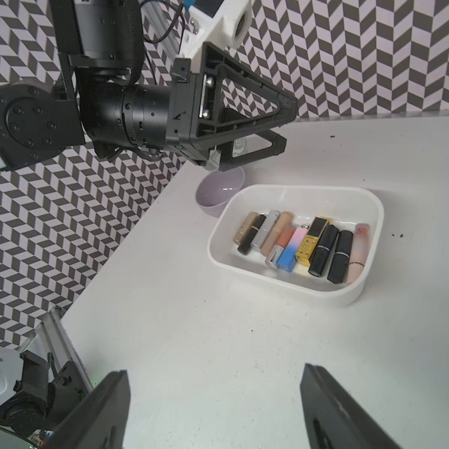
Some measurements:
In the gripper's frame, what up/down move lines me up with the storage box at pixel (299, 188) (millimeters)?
Down by 29 millimeters.
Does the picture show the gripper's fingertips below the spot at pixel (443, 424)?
No.
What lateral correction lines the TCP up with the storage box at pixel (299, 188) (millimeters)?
Right by 155 millimeters.
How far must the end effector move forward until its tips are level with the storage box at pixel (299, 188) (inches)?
Approx. 12.8 inches.
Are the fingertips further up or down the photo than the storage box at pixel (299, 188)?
Down.
